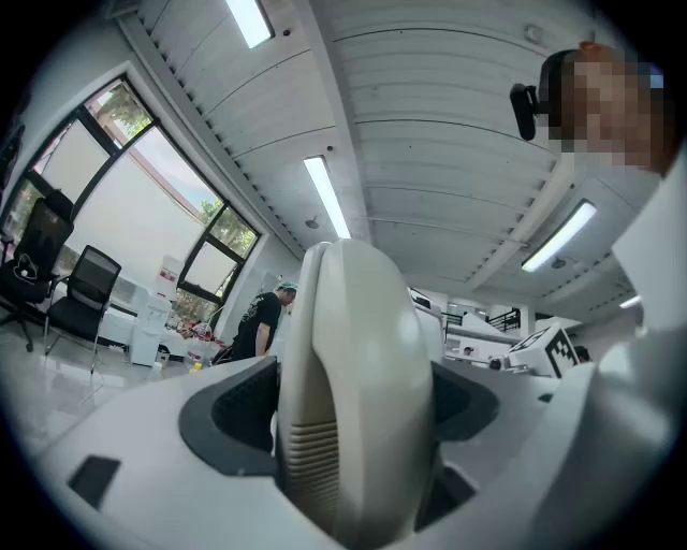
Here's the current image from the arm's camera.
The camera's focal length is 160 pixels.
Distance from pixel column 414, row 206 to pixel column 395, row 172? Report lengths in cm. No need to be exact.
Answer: around 53cm
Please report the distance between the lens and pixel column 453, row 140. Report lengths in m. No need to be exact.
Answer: around 0.99m
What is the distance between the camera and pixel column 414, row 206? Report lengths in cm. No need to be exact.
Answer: around 184cm
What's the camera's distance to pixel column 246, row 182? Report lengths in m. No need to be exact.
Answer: around 2.19m
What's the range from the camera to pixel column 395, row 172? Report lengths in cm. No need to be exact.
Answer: around 151cm
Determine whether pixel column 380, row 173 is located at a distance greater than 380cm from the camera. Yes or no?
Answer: no
